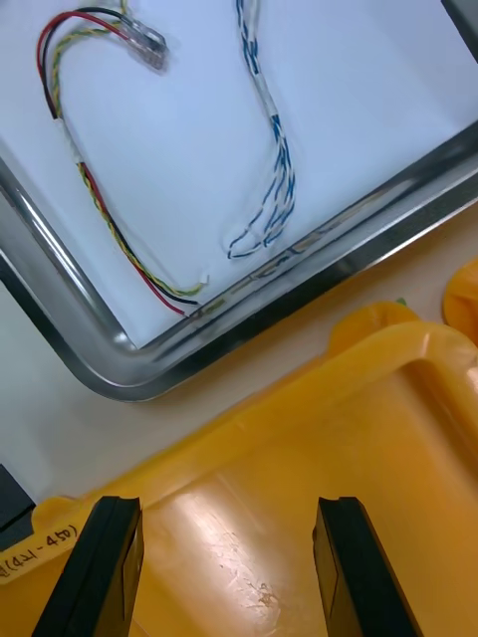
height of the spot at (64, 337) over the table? 32 millimeters.
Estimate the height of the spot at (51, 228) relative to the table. 0 millimeters.
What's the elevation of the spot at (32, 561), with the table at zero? 68 millimeters.
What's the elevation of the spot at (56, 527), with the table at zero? 68 millimeters.
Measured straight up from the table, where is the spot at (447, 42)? 0 millimeters.
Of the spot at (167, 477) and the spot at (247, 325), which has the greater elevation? The spot at (167, 477).
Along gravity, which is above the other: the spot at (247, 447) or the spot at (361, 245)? The spot at (247, 447).
